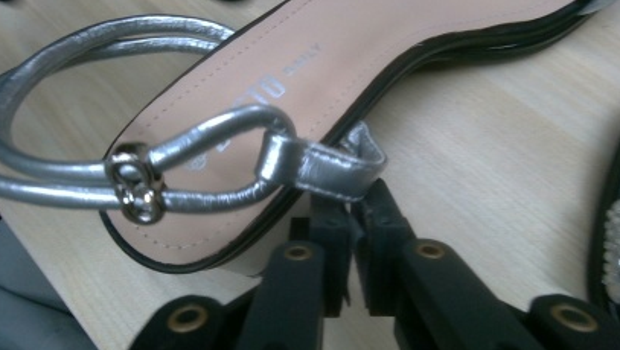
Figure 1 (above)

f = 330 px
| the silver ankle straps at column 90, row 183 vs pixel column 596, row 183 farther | pixel column 596, row 183 |
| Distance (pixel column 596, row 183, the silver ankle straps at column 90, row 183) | 0.15 m |
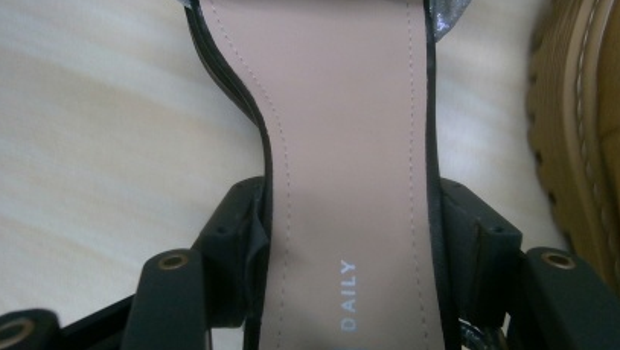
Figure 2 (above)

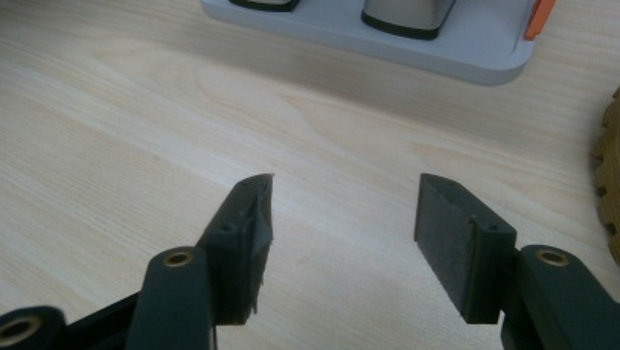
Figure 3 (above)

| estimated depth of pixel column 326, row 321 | 0.14 m |
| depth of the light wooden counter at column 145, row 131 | 0.21 m |
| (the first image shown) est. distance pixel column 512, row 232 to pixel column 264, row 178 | 0.10 m |
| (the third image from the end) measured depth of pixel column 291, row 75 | 0.11 m |
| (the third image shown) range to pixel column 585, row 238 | 0.15 m |
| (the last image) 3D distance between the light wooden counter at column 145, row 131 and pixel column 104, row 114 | 0.04 m |
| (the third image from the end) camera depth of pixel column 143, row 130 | 0.09 m |
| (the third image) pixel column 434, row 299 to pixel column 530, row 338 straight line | 0.09 m |
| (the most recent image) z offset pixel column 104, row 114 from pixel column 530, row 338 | 0.16 m |
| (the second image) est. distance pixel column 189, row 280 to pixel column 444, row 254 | 0.06 m |
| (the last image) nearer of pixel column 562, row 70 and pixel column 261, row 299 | pixel column 261, row 299 |
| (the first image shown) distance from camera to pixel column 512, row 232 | 0.12 m |
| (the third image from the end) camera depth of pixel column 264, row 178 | 0.06 m |
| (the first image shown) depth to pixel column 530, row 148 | 0.12 m |
